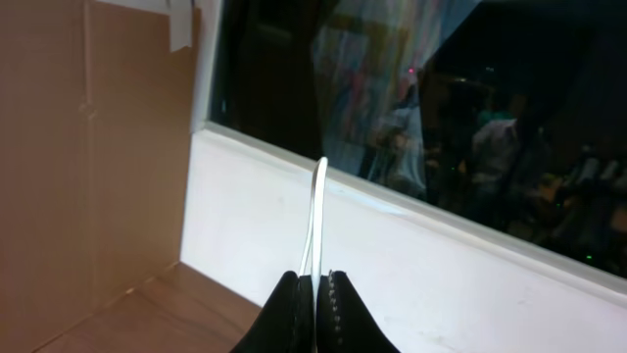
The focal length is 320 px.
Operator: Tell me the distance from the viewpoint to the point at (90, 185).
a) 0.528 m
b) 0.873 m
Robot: a
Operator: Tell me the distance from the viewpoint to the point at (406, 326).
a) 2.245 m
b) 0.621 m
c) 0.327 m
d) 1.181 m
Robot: b
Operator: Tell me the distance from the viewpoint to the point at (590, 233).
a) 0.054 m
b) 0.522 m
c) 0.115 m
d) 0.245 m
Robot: b
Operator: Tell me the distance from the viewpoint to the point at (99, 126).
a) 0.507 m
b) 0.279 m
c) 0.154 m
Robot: a
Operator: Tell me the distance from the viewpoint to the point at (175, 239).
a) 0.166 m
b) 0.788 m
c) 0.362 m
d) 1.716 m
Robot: b
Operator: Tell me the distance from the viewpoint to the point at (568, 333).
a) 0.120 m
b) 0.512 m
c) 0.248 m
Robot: b
